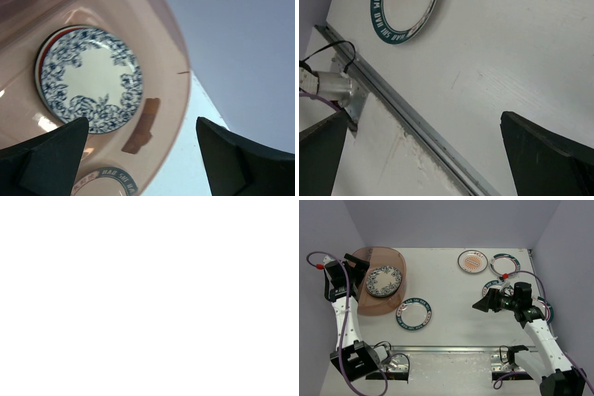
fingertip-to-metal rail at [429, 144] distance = 28.3 cm
